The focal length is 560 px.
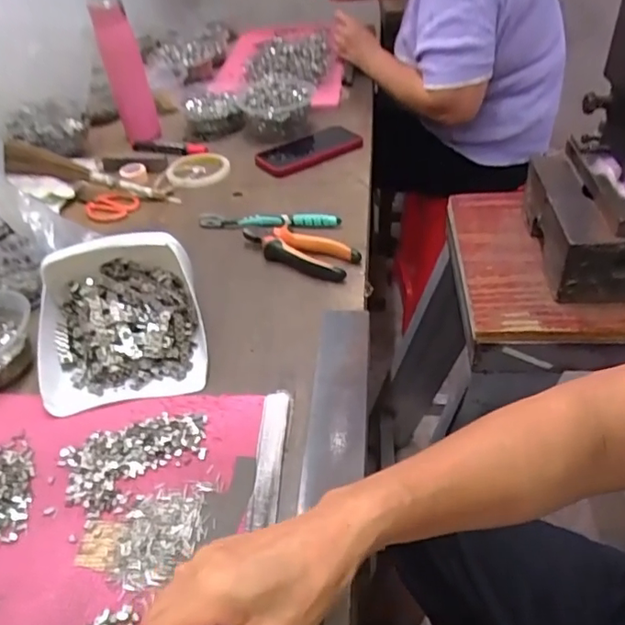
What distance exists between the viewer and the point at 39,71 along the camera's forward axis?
2.804 feet

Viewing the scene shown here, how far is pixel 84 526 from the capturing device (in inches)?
16.14

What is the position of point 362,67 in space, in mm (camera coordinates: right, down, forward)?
(106, -514, 1175)

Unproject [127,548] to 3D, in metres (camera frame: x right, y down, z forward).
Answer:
(-0.132, 0.168, 0.392)

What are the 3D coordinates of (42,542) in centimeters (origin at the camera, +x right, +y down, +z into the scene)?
(-19.7, 16.9, 40.4)

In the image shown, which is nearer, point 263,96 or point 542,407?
point 542,407

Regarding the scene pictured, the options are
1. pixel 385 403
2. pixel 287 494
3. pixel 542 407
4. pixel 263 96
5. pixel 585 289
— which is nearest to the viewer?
pixel 542 407

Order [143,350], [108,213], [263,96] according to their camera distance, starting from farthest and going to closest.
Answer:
[263,96]
[108,213]
[143,350]

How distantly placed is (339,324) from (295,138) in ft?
1.62

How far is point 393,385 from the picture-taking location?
3.637ft

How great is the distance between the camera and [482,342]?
608 millimetres

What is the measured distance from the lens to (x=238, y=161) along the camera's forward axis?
87.8 centimetres

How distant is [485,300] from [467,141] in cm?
62.3

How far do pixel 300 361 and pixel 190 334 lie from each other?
0.371 feet

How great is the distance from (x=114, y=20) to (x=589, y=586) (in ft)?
3.19

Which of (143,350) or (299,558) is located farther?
(143,350)

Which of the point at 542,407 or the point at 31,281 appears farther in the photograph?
the point at 31,281

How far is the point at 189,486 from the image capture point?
1.404 ft

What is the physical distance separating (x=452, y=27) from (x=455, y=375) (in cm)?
64.0

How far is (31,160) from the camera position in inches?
32.08

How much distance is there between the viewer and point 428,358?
1052 millimetres

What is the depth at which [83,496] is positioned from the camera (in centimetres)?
42.8

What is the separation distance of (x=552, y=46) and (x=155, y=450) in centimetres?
105.8
